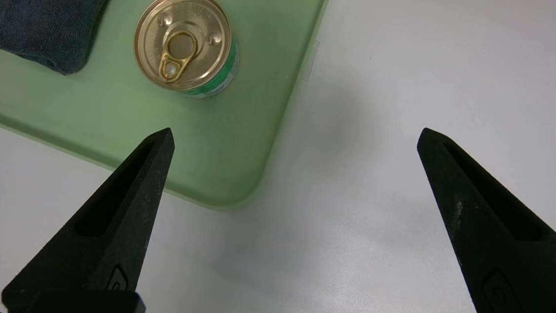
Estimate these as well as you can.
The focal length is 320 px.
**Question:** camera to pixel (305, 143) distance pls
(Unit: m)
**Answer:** approx. 0.232m

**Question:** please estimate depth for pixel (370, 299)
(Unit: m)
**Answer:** approx. 0.224m

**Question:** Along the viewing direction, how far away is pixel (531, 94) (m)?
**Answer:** approx. 0.221m

